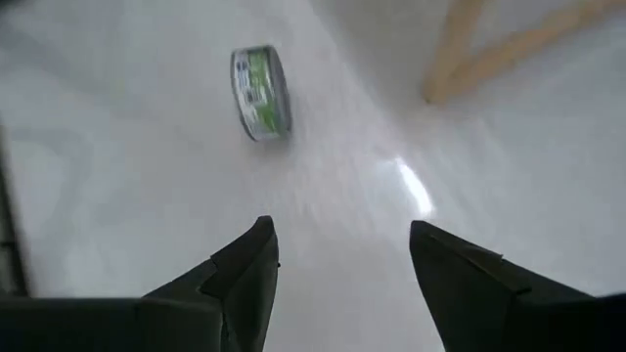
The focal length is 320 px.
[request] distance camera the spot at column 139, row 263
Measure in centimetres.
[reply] 31.9 cm
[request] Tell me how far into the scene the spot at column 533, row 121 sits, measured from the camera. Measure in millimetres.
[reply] 301 mm
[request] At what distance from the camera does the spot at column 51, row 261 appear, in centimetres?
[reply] 32.9 cm
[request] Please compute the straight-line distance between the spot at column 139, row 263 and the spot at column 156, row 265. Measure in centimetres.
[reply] 1.8 cm
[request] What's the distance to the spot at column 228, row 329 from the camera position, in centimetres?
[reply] 6.1 cm
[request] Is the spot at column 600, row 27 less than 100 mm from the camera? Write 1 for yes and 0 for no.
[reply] 0
